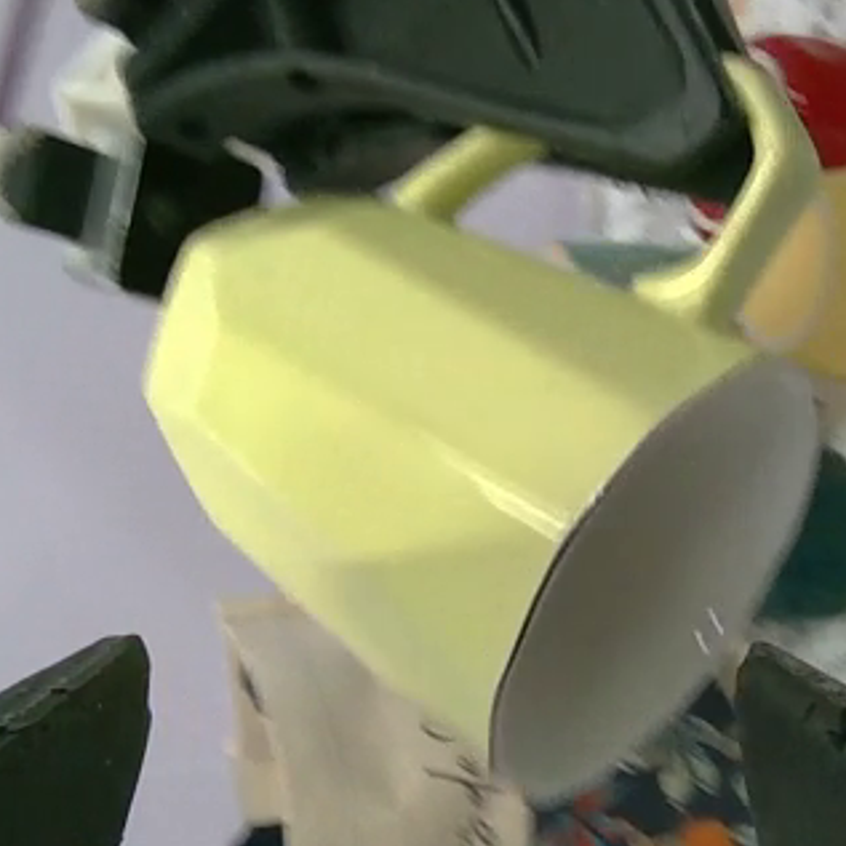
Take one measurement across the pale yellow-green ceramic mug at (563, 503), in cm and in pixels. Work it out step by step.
Real span ≈ 10.9 cm
Edge pixels: (436, 155), (648, 734)
Apparent span = sqrt((648 - 436)^2 + (734 - 155)^2) = 617 px
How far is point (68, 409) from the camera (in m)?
0.641
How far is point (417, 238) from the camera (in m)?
0.175
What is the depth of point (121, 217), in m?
0.241
